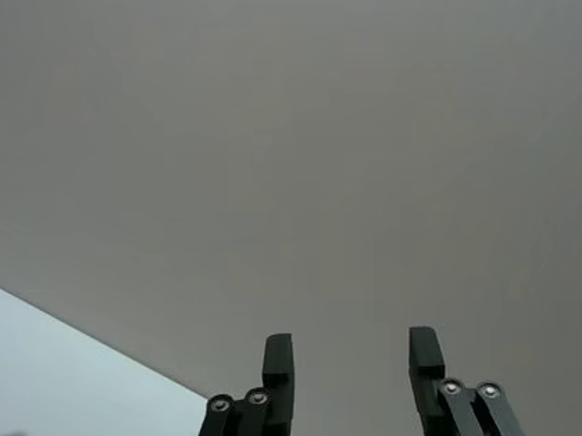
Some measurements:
Input: What distance is pixel column 346, row 235 from the camera at? Answer in a sentence.
Output: Relative to the camera, pixel column 346, row 235 sits at a depth of 48.1 cm.
Input: which is deeper pixel column 288, row 20 or pixel column 528, row 0
Answer in a sentence.
Output: Of pixel column 288, row 20 and pixel column 528, row 0, the one with the larger depth is pixel column 288, row 20.
Input: Which one is farther, camera-wise: pixel column 378, row 407 or pixel column 134, row 165? Answer in a sentence.
Output: Between pixel column 378, row 407 and pixel column 134, row 165, the one lying at greater depth is pixel column 134, row 165.
Input: Need depth of pixel column 328, row 265 from the camera. Answer in a sentence.
Output: The photo places pixel column 328, row 265 at a depth of 49.3 cm.
Input: Pixel column 503, row 372: less than 76 cm from camera? (yes/no)
Output: Yes
Input: what is distance between pixel column 134, row 165 and pixel column 288, row 20
Answer in a sentence.
Output: Pixel column 134, row 165 and pixel column 288, row 20 sit about 22.0 cm from each other.
Input: Estimate, in the real 3D scene, the distance from pixel column 378, row 407 to pixel column 346, row 235. Answer in a sentence.
Output: The straight-line distance between pixel column 378, row 407 and pixel column 346, row 235 is 15.8 cm.
